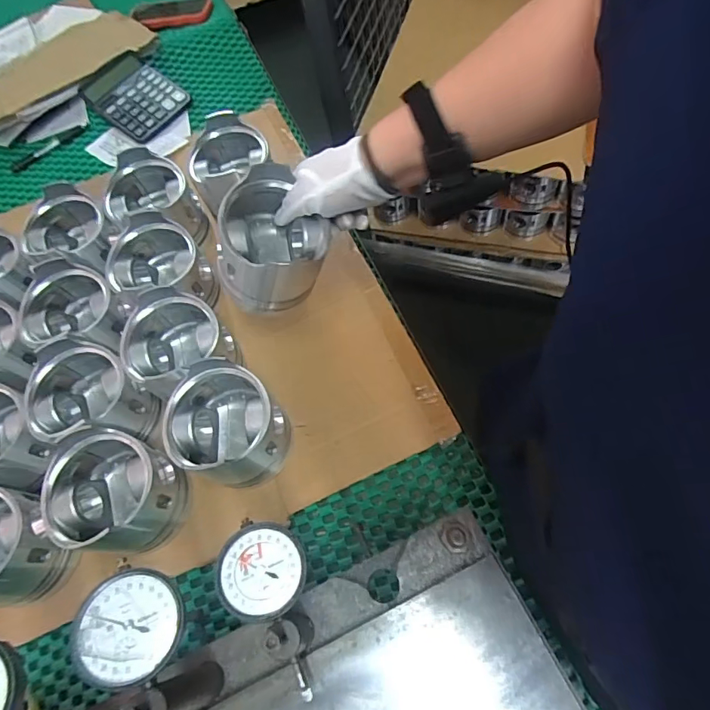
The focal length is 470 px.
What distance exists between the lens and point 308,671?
307mm

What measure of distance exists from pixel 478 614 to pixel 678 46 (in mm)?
327

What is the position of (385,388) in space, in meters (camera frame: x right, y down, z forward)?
(0.034, 0.038, 0.528)

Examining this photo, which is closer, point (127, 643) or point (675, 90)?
point (675, 90)

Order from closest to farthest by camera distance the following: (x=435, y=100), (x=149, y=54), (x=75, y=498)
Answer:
(x=435, y=100) < (x=75, y=498) < (x=149, y=54)

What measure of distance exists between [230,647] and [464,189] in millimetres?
415

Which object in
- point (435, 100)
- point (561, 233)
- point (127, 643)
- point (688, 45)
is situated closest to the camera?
point (688, 45)

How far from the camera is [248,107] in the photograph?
79.4cm

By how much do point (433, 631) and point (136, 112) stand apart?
2.797 feet

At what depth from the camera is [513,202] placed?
3.606ft

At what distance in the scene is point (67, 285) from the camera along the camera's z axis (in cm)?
56.0

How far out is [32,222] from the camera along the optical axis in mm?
582

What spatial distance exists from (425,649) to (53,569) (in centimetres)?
38.4

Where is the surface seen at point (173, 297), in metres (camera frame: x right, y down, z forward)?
(-0.193, -0.061, 0.500)

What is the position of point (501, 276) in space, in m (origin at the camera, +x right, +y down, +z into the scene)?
(0.400, -0.213, 1.283)

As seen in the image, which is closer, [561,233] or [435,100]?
[435,100]

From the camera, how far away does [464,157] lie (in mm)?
398

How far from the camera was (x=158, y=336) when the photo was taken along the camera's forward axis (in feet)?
1.759

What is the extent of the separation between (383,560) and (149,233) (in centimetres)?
45.4

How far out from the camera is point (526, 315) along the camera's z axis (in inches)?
63.01

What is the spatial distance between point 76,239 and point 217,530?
43.6 centimetres

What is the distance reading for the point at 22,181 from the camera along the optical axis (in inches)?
30.26

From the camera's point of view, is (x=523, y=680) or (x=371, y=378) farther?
(x=371, y=378)
